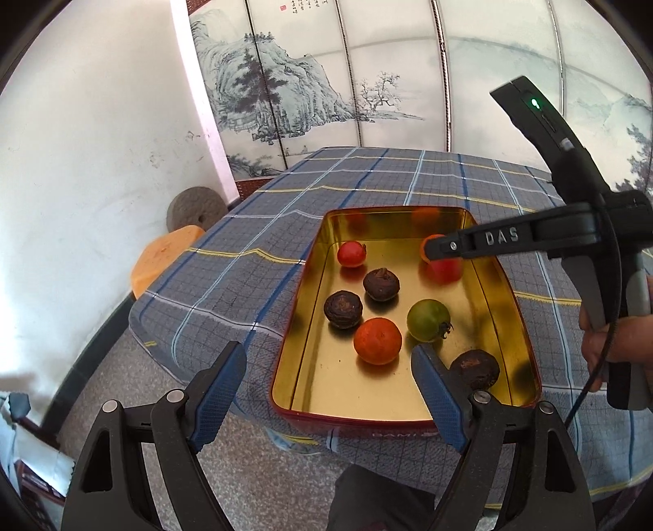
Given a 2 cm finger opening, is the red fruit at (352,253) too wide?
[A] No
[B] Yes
B
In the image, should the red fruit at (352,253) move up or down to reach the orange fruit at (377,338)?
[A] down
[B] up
A
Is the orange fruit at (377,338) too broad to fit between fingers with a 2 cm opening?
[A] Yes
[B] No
A
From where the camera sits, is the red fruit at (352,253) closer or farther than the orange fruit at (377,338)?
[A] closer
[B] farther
B
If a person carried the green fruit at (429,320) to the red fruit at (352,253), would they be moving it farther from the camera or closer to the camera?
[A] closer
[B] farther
B
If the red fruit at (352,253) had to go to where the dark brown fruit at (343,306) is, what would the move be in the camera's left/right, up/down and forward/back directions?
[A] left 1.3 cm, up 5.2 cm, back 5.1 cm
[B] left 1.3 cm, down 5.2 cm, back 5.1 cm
B
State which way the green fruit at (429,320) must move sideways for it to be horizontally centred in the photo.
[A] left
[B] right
A
